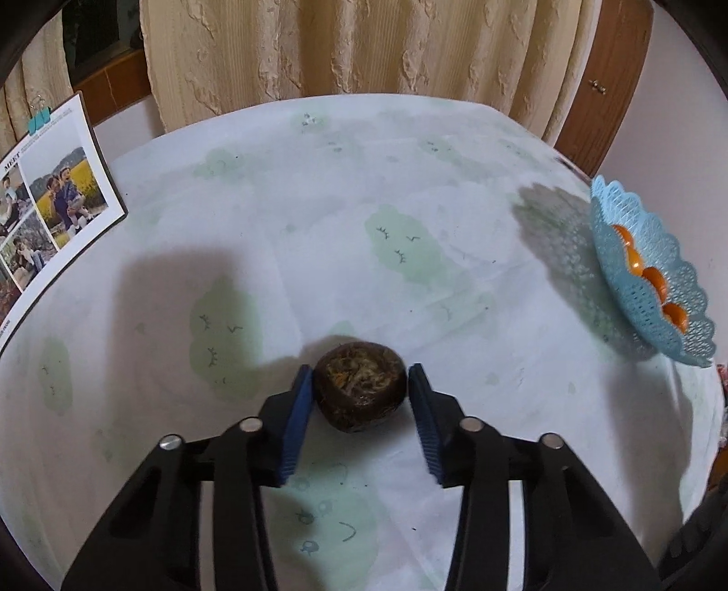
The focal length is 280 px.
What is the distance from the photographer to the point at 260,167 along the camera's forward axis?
8.65 inches

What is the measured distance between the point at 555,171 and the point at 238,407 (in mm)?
433

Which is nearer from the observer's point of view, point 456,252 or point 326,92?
point 456,252

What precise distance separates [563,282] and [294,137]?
0.937 ft

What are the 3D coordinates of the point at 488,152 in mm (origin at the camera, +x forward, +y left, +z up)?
(276, -153, 175)

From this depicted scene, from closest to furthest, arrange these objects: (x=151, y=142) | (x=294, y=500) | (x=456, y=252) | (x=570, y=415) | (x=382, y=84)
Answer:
(x=294, y=500) → (x=570, y=415) → (x=456, y=252) → (x=151, y=142) → (x=382, y=84)

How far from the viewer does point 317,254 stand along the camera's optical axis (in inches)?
6.63

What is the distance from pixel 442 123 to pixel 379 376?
1.134ft

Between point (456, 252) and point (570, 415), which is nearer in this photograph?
point (570, 415)

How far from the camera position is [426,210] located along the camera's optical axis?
19.9 cm

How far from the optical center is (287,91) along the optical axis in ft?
1.526

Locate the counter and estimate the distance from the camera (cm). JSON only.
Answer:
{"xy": [409, 191], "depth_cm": 21.2}

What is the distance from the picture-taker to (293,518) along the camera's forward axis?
9.1 centimetres

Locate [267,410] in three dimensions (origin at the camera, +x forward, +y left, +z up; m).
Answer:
(0.085, 0.031, -0.037)

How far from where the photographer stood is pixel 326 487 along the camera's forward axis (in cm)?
10.1

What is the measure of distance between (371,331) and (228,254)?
104 millimetres

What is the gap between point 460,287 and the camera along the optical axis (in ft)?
0.532

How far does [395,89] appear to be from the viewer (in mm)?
482

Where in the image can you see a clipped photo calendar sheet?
[50, 200]
